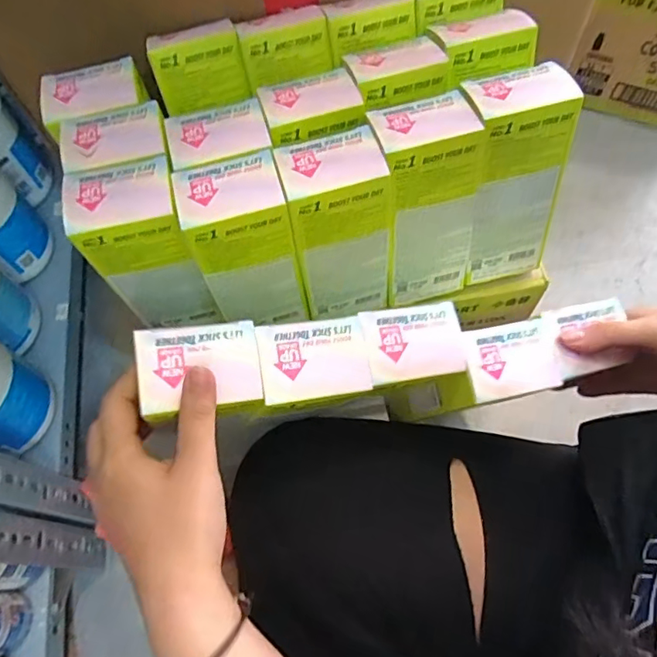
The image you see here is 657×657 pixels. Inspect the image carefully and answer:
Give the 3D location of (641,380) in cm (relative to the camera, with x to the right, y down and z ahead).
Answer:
(25.3, 4.2, 43.1)

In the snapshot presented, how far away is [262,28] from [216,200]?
171mm

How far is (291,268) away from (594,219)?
0.537 meters

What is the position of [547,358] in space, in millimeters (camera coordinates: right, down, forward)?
(157, 21, 381)

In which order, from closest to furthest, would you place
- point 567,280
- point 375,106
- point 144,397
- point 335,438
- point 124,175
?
point 144,397 < point 124,175 < point 375,106 < point 335,438 < point 567,280

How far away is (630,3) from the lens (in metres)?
0.696

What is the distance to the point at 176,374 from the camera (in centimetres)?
31.1

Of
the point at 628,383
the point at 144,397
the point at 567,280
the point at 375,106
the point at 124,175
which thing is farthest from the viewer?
the point at 567,280

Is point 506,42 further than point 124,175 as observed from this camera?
Yes

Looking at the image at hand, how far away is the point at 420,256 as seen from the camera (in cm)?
44.3

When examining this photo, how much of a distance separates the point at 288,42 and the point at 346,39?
4.7 centimetres

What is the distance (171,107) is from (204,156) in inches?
4.29

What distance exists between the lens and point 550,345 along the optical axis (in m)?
0.383

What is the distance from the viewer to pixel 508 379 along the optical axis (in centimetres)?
36.7

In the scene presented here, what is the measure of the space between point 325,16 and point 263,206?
18.2cm

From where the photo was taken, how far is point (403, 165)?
1.197ft

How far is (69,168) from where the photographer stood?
0.365 metres

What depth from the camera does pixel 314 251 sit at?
0.400 metres

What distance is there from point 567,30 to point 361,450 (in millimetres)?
535

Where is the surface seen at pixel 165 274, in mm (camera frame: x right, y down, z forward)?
(-124, -41, 406)

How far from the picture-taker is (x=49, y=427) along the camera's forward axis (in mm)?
542

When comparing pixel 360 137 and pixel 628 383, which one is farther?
pixel 628 383

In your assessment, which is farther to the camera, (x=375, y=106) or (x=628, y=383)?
(x=628, y=383)
